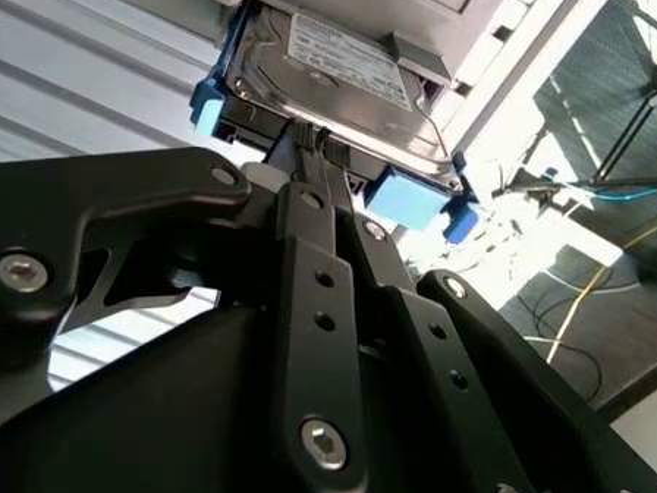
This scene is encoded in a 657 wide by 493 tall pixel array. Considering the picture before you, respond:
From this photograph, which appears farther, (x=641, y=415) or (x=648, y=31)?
(x=641, y=415)

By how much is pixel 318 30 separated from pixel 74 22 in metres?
0.16

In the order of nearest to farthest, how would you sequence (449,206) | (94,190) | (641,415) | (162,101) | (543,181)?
(94,190) → (449,206) → (162,101) → (543,181) → (641,415)

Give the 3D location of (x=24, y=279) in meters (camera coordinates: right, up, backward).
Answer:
(-0.037, -0.004, -0.068)

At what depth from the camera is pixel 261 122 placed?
8.22 inches

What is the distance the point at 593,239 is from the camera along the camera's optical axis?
1376 mm

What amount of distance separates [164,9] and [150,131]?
0.276 ft

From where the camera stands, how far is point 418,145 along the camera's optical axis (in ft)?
0.77

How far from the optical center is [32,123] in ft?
1.21

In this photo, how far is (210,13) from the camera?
32.7 cm

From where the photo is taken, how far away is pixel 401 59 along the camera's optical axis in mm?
306

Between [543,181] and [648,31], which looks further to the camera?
[543,181]

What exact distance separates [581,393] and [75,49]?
5.942ft

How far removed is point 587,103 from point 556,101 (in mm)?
64

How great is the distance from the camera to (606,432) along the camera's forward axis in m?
0.10

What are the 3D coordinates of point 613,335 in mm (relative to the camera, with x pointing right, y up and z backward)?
(772, -238, -1662)

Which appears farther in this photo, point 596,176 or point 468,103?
point 596,176

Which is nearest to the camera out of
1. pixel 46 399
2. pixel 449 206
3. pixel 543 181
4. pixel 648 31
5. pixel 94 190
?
pixel 46 399

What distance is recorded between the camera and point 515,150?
1321 mm

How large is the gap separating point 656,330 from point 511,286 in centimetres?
44.9

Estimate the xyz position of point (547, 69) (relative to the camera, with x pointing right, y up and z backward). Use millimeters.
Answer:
(134, 108, -359)

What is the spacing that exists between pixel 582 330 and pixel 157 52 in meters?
1.56

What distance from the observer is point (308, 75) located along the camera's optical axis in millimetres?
234
